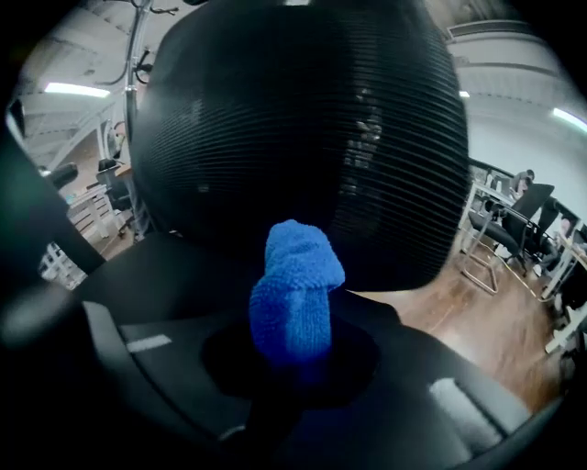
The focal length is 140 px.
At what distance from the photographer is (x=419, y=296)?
679 mm

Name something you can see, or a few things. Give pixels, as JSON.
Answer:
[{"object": "seat", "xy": [155, 267]}, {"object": "blue cloth", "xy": [296, 295]}]
